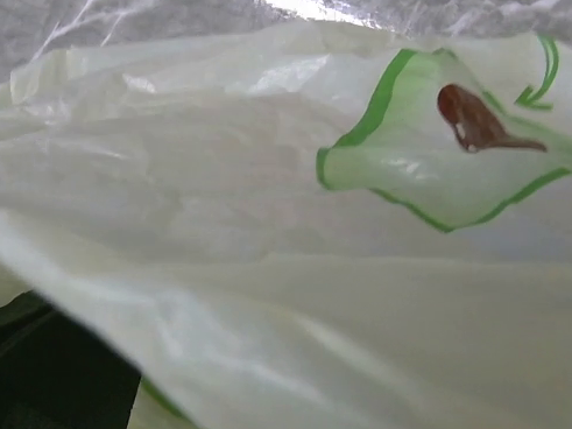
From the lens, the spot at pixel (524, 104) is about 15.1 cm away.
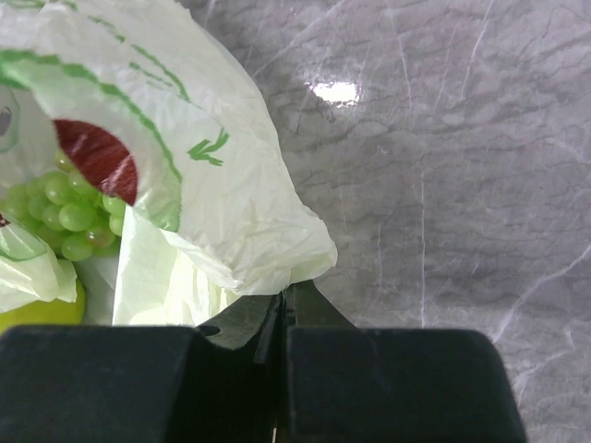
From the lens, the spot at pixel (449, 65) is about 17.0 cm away.
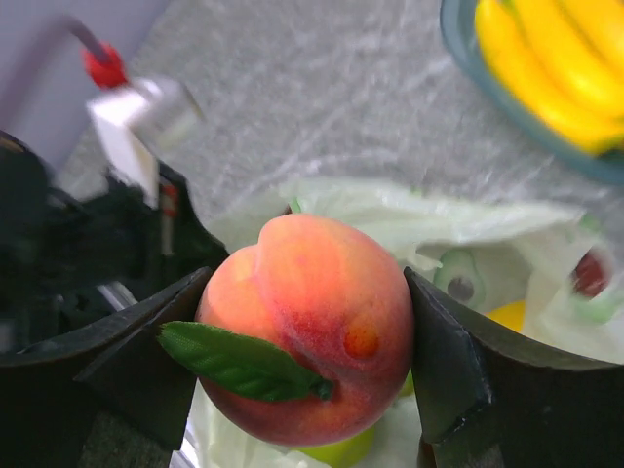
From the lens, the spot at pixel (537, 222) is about 31.4 cm away.
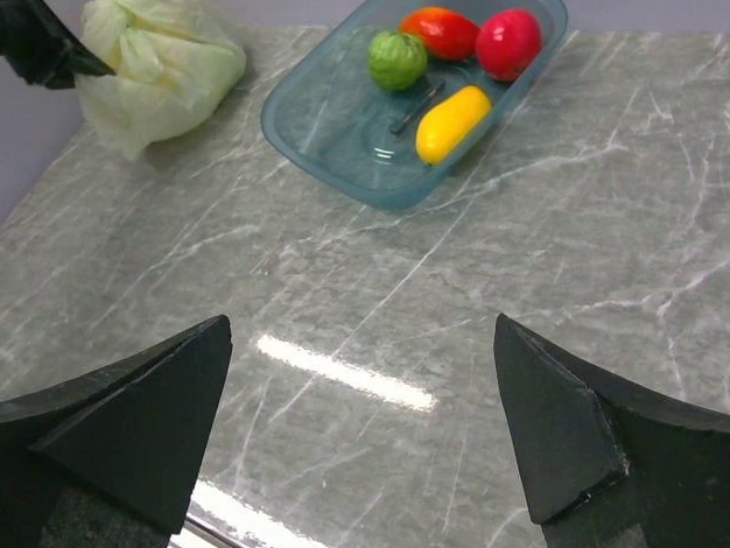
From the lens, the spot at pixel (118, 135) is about 66.2 cm away.
